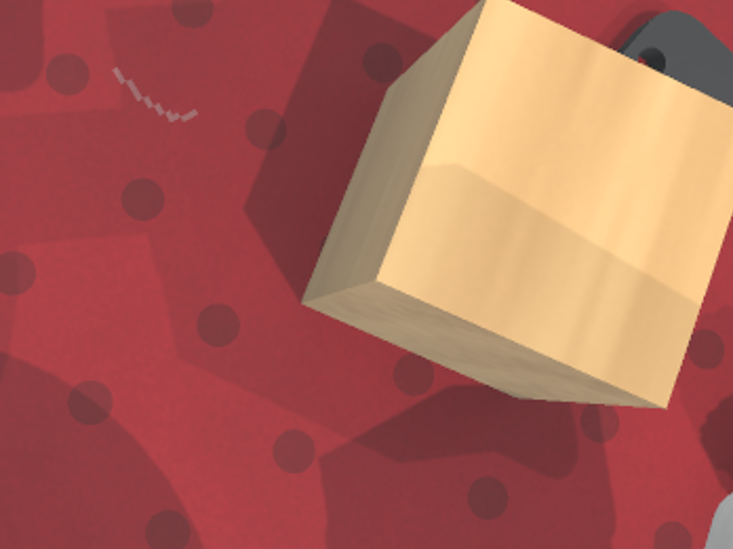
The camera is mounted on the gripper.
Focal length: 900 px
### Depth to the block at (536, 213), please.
approx. 8.9 cm

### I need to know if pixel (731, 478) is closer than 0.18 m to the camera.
yes

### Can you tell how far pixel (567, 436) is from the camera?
approx. 12.1 cm

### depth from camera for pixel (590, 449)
approx. 12.1 cm

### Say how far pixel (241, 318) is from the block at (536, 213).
approx. 3.9 cm

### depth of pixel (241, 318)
approx. 11.0 cm

